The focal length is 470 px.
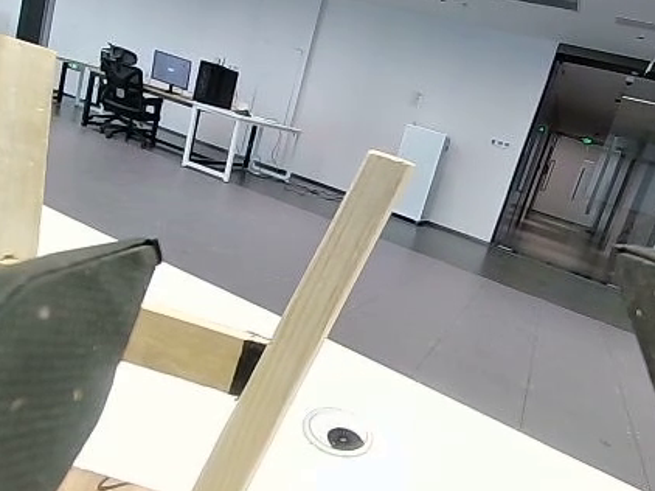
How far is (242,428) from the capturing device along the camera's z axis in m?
0.158

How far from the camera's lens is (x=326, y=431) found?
0.392 meters

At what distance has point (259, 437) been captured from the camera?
0.157m

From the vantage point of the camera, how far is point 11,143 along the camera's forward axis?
204mm

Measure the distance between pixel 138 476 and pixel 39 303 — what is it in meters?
0.291

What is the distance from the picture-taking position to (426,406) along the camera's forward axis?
462 mm

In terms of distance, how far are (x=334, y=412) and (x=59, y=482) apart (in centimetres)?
36.3

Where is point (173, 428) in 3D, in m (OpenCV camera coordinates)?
(-0.107, 0.128, 0.359)

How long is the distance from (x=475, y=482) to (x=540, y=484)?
6.4 cm

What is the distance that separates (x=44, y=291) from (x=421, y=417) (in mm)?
426

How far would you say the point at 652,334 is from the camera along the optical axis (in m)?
0.076

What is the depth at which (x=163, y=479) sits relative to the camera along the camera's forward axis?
0.314 metres

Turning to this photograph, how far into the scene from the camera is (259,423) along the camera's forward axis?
156mm

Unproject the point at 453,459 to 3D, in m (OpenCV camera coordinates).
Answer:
(0.107, 0.179, 0.395)

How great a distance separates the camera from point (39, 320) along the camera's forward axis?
0.065 m

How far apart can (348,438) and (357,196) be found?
29.7 cm

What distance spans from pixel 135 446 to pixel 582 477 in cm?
36.5

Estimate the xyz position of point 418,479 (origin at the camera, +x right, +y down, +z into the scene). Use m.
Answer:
(0.070, 0.177, 0.362)
